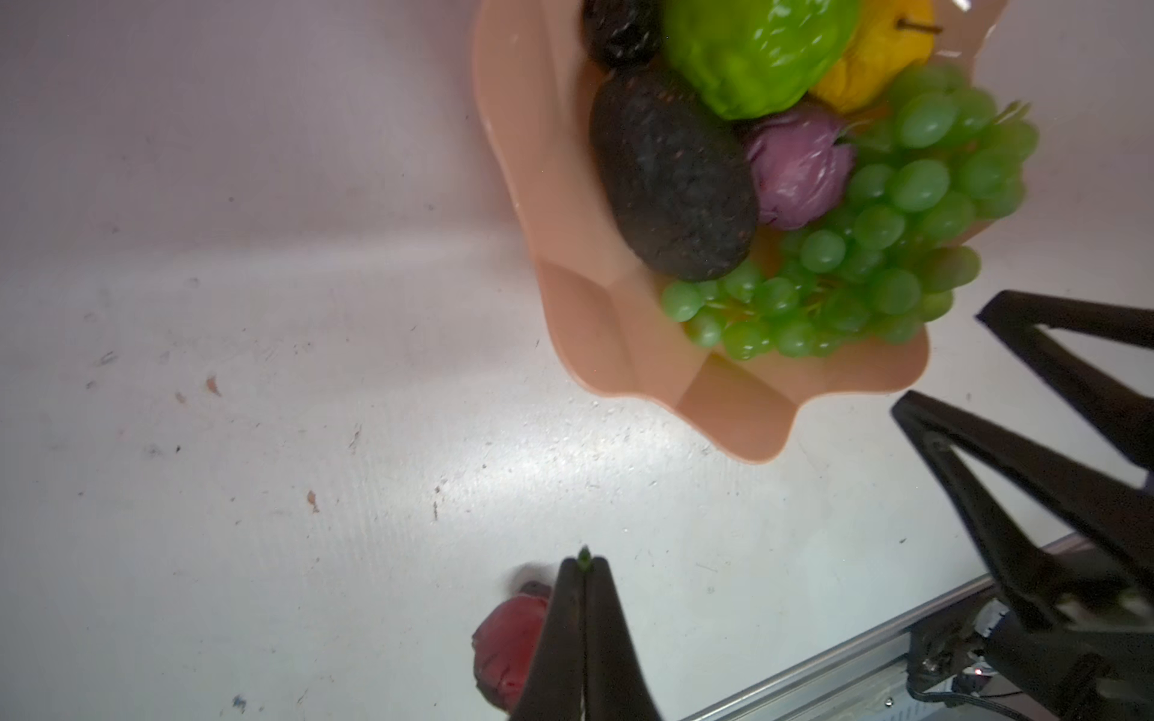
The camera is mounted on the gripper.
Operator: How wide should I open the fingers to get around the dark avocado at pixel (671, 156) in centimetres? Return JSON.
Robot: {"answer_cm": 5.5}
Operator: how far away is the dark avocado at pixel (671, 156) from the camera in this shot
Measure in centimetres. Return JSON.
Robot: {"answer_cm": 14.8}
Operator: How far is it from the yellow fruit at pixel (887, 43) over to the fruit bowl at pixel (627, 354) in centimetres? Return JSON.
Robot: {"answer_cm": 15.1}
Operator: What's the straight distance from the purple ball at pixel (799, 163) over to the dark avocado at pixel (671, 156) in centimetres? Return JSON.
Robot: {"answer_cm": 6.6}
